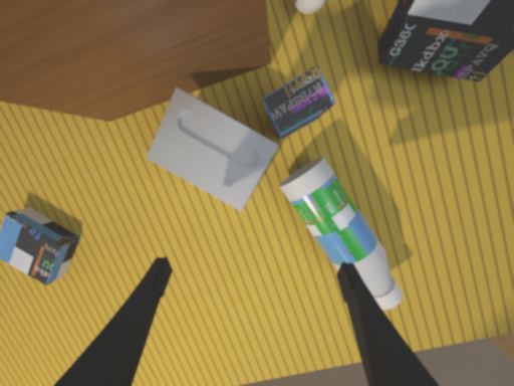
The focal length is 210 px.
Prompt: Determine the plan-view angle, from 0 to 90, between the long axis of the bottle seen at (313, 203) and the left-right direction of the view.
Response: 55°

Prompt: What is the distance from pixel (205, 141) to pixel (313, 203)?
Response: 4 inches

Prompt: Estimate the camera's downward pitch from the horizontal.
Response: 78°

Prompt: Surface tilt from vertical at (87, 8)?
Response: 0°

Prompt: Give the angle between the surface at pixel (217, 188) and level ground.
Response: 0°

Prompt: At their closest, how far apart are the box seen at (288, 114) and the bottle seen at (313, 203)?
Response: 1 inch

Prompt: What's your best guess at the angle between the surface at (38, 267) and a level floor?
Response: 0°

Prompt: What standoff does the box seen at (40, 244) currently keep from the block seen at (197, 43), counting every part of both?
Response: 5 inches

